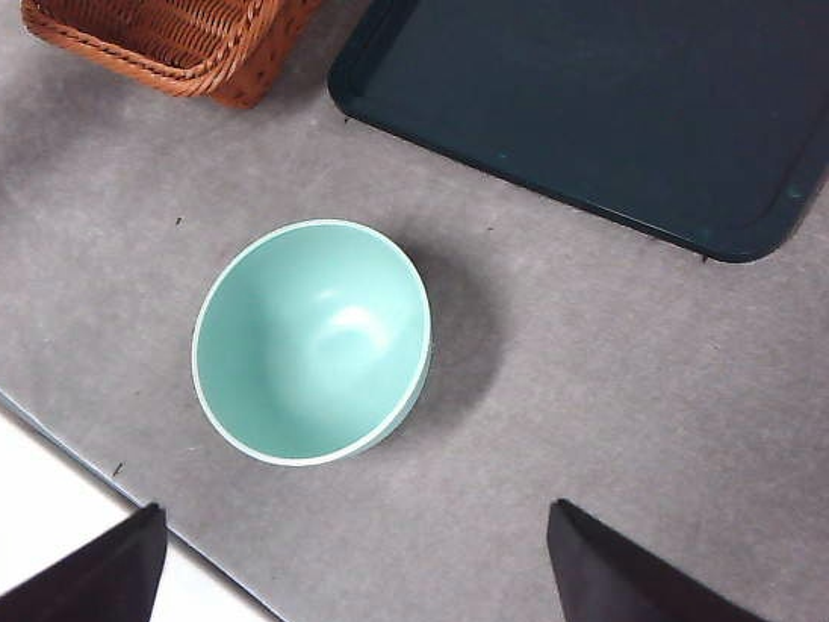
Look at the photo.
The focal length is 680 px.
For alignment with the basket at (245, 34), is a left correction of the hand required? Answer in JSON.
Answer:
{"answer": true}
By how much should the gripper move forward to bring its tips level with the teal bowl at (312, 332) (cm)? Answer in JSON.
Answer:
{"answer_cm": 25.0}
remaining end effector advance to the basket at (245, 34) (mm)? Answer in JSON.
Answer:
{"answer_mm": 308}
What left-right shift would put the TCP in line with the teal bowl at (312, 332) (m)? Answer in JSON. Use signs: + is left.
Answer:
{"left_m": 0.025}
